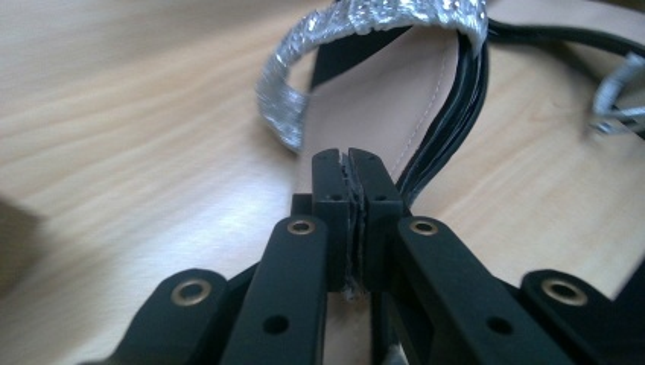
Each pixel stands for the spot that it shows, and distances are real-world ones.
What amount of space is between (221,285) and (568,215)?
0.209m

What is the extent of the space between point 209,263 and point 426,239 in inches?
3.95

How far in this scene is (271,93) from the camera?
0.487 feet

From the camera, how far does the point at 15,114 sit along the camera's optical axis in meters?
0.150

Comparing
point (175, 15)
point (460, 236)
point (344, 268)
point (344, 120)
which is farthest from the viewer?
point (175, 15)

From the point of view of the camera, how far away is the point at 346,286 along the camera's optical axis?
0.296 ft

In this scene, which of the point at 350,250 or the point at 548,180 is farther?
the point at 548,180

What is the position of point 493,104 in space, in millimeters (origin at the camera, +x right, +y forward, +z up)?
(116, 220, 52)

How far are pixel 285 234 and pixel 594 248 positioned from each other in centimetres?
19.9

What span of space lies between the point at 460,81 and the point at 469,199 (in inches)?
3.83

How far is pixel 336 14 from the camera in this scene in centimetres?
11.2

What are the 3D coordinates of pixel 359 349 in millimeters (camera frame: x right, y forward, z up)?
(16, 136, -69)

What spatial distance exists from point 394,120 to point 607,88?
0.194 m

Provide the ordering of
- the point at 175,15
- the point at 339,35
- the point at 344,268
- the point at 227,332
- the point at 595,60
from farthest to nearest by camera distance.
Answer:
the point at 595,60
the point at 175,15
the point at 339,35
the point at 344,268
the point at 227,332

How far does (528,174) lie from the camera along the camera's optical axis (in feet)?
0.655

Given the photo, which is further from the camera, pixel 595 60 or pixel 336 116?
pixel 595 60

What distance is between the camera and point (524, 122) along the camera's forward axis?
0.218 metres

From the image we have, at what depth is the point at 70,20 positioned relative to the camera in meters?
0.178

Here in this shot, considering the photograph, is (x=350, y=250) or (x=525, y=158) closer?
(x=350, y=250)

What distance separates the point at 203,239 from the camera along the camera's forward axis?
0.144 meters

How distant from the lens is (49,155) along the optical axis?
146 millimetres

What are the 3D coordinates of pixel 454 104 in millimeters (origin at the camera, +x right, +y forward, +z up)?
(42, 104, 25)

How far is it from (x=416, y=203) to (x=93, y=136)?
0.530 ft
